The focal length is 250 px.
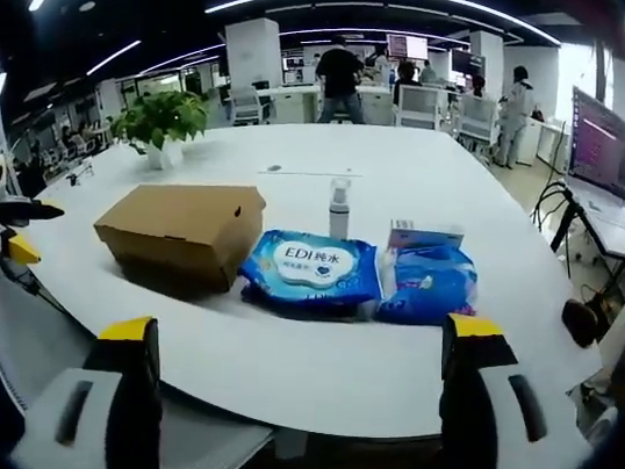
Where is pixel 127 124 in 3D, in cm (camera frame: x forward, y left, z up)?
(60.7, 64.4, 37.2)

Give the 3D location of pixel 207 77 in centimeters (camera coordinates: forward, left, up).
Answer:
(485.3, 264.4, 397.7)

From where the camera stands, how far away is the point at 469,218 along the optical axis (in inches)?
17.56

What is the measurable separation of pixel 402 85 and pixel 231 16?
448.9 cm

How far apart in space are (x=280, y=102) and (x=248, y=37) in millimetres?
3075

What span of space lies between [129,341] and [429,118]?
2.815 meters

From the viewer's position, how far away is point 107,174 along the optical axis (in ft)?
2.721

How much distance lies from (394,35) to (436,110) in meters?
1.364

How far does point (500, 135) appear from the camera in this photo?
7.741 ft

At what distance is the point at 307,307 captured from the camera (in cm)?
31.3

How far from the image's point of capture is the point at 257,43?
4.213 metres

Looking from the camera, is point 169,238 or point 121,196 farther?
point 121,196

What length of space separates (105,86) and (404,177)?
759.0 cm

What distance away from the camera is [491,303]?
281mm

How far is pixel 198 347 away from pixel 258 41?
19.934 ft

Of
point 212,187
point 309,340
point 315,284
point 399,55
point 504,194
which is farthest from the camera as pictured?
point 399,55

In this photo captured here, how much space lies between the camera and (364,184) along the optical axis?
1.907 feet

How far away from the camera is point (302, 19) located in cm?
425.6

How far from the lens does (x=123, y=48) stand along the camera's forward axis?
299.9 cm

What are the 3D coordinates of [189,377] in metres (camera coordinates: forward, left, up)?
(0.225, 0.139, -0.173)

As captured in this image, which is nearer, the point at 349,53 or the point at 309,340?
the point at 309,340

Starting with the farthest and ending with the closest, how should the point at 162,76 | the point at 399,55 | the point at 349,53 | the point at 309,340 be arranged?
the point at 162,76, the point at 399,55, the point at 349,53, the point at 309,340

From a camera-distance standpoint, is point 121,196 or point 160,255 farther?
point 121,196
